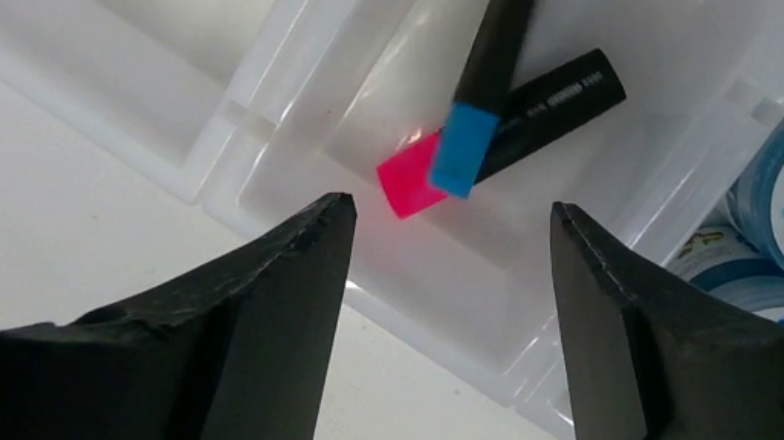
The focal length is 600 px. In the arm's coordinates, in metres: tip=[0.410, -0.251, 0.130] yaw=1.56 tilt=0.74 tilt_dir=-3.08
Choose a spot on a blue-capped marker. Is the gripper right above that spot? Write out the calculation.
Blue-capped marker: pixel (495, 64)
Spot straight below the gripper: (470, 162)
Gap right in the image ≈ 0.009 m
Gap up in the image ≈ 0.035 m
Image right, in the arm's axes = (cos(yaw), sin(yaw)) = (cos(1.56), sin(1.56)) = (0.011, 1.000)
Image up, in the arm's axes = (-sin(yaw), cos(yaw)) = (-1.000, 0.011)
Move = gap right · image right + gap up · image up = 0.009 · (0.011, 1.000) + 0.035 · (-1.000, 0.011) = (-0.035, 0.009) m
New position = tip + move = (0.410, -0.251) + (-0.035, 0.009) = (0.375, -0.242) m
Distance to move = √((-0.035)² + 0.009²) = 0.036 m
Lined up (within 0.02 m)? 0.036 ≥ 0.02, so no
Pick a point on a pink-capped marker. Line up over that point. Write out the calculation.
Pink-capped marker: pixel (552, 103)
Spot straight below the gripper: (470, 162)
Gap right in the image ≈ 0.031 m
Gap up in the image ≈ 0.020 m
Image right, in the arm's axes = (cos(yaw), sin(yaw)) = (cos(1.56), sin(1.56)) = (0.011, 1.000)
Image up, in the arm's axes = (-sin(yaw), cos(yaw)) = (-1.000, 0.011)
Move = gap right · image right + gap up · image up = 0.031 · (0.011, 1.000) + 0.020 · (-1.000, 0.011) = (-0.020, 0.031) m
New position = tip + move = (0.410, -0.251) + (-0.020, 0.031) = (0.390, -0.220) m
Distance to move = √((-0.020)² + 0.031²) = 0.037 m
Already lined up (within 0.02 m)? 0.037 ≥ 0.02, so no
